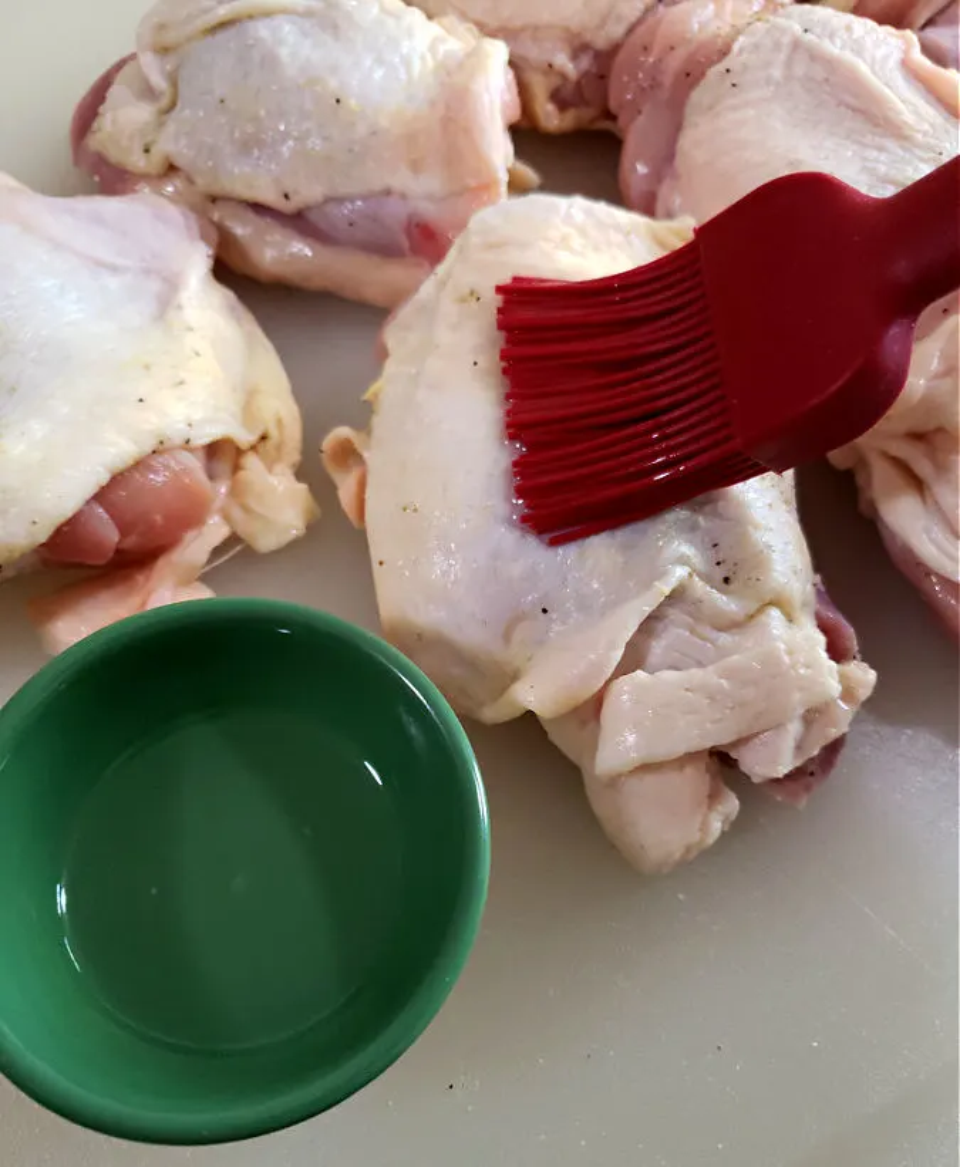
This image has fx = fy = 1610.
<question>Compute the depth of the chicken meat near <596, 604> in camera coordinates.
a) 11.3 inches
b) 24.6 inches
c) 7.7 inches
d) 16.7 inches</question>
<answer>a</answer>
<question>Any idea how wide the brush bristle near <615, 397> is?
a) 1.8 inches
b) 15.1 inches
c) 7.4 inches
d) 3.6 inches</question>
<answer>a</answer>
